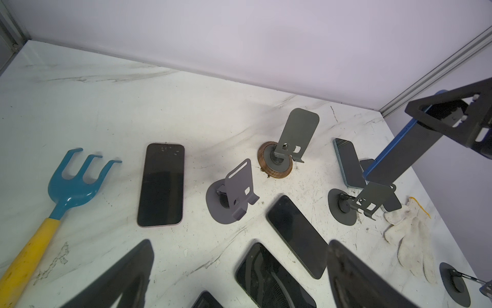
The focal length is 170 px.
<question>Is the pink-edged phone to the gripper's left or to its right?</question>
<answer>Left.</answer>
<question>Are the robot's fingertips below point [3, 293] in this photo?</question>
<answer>No.</answer>
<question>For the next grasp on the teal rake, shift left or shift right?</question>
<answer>Left.</answer>
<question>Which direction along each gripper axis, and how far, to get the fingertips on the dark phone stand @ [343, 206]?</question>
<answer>Right 24.9 cm, down 21.7 cm, forward 25.9 cm.</answer>
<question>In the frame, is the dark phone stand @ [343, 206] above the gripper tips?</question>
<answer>Yes.</answer>
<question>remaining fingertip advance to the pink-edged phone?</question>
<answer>~19.4 cm.</answer>
